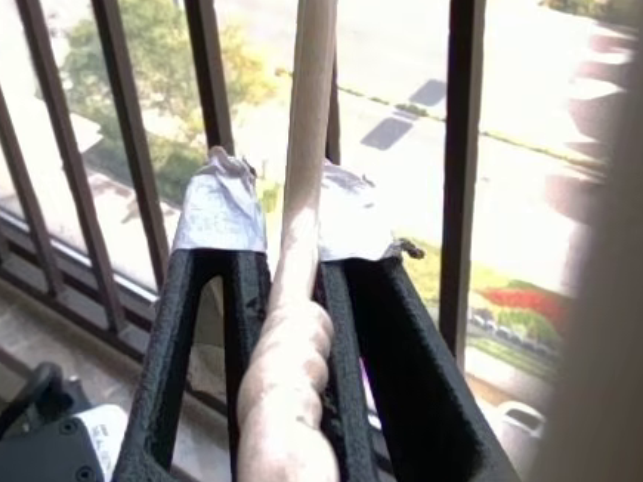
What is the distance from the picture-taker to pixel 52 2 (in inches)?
42.21

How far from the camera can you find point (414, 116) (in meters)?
0.82

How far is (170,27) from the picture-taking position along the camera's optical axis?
967 millimetres

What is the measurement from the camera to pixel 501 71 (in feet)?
2.44

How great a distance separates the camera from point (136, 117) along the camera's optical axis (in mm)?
1080

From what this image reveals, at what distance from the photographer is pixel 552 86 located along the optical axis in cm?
72.8

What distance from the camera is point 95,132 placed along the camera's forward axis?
1178mm

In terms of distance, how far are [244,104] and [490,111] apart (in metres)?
0.28

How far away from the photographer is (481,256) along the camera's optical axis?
867 mm

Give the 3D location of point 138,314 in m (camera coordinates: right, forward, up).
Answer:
(-0.260, 1.347, -0.105)

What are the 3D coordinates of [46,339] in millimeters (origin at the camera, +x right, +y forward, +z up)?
(-419, 1434, -151)

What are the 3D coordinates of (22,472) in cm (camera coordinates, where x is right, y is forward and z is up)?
(-10.1, 31.7, -7.9)

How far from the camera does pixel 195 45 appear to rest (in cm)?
93.3
